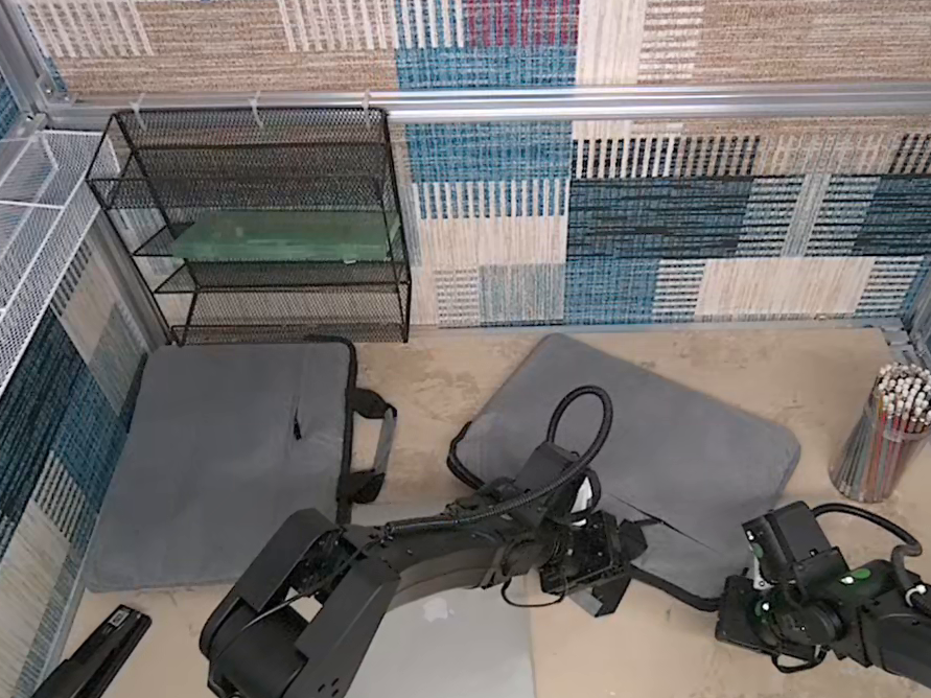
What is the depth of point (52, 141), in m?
0.94
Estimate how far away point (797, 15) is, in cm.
90.2
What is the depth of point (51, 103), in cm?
93.0
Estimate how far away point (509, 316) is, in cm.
125.8
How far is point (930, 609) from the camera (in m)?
0.59
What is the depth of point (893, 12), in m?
0.90
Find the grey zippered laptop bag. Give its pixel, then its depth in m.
(222, 447), 1.074 m
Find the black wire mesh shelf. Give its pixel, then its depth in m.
(246, 228), 0.997 m
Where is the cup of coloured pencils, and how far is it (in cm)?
(906, 404), 90.2 cm
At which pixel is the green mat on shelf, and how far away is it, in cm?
(369, 236), 94.6 cm
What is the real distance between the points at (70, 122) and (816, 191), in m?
0.96
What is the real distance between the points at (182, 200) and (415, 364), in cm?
39.1
